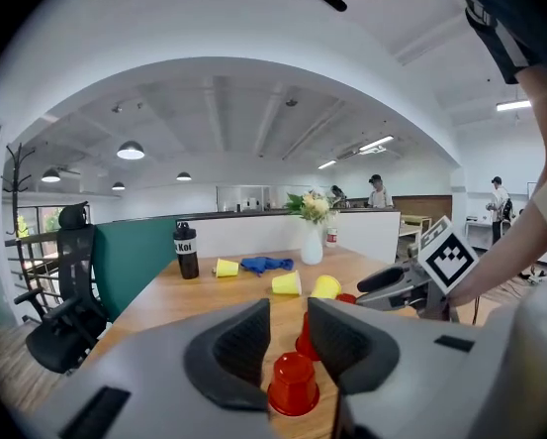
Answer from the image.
Question: How much more distant than the point at <227, 138> is the point at <284, 169>? Answer in meters. Just the number.
Answer: 1.40

Question: How much more distant than the point at <303, 305> is the point at <175, 164>? Answer in meters. Just the number.
Answer: 4.56

Question: How much more distant than the point at <236, 245> is the point at <185, 194>? Answer in meters. Just the number.
Answer: 4.35

Question: Where along the depth axis is the point at <286, 143>, counting from the camera? Answer in meters. Just the number.
Answer: 4.84

Question: Judging from the image, how far is the point at <303, 305> from the point at <185, 194>? Answer in meters. Just the number.
Answer: 5.98

Question: dist the point at <284, 169> to the point at <286, 143>? Answer in meters. Just the number.
Answer: 1.20

